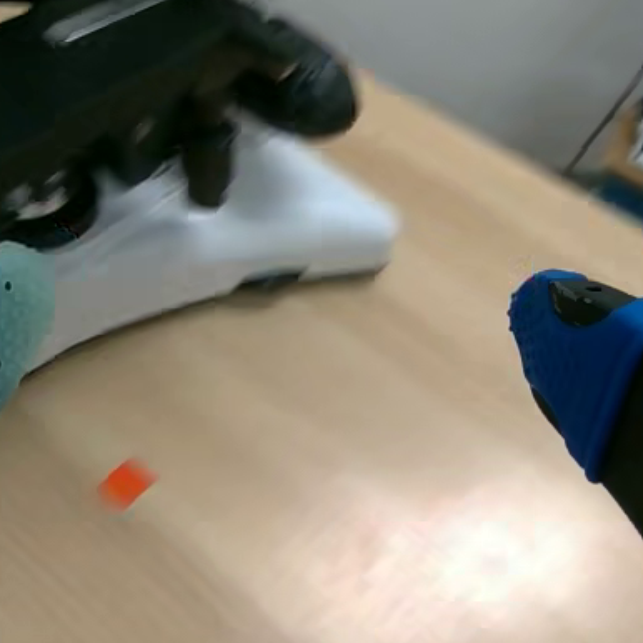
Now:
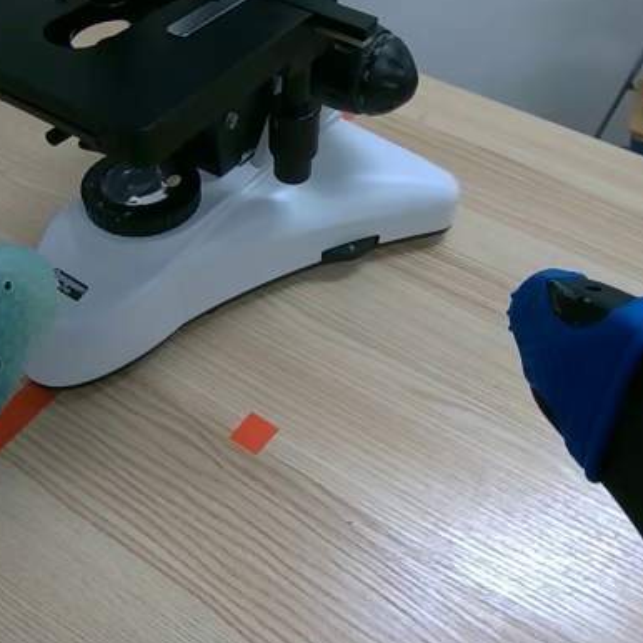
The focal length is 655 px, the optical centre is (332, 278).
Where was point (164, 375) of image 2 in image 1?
[38, 404]
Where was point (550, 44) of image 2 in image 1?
[539, 62]
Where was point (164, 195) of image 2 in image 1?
[52, 208]
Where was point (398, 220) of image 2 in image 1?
[329, 254]
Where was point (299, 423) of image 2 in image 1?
[180, 476]
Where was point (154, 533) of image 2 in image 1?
out of view
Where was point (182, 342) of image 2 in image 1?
[67, 366]
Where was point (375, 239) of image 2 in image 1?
[297, 274]
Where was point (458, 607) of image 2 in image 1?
out of view
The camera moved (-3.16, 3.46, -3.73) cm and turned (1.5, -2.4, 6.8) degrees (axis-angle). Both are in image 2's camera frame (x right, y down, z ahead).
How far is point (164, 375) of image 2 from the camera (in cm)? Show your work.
Same point in image 1: (38, 404)
Lens distortion: small
Without the rotation = (38, 404) rotated by (-1.5, 2.4, -6.8) degrees = (86, 452)
Shift in x = 86 − 164 = -78 px
Pixels from centre = 86 − 332 = -246 px
Depth = (focal length × move right − pixels from centre × move ahead) / shift = (655 × (-3.16) − (-246) × (-3.73)) / (-78) = (-2069.8 − 917.58) / (-78) = -2987.38 / (-78) = 38.3 cm
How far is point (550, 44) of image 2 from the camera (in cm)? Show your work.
Same point in image 1: (539, 62)
Lens distortion: small
Without the rotation = (539, 62) rotated by (-1.5, 2.4, -6.8) degrees = (541, 53)
Shift in x = 541 − 550 = -9 px, too small to triangulate
Depth ≈ 140.4 cm
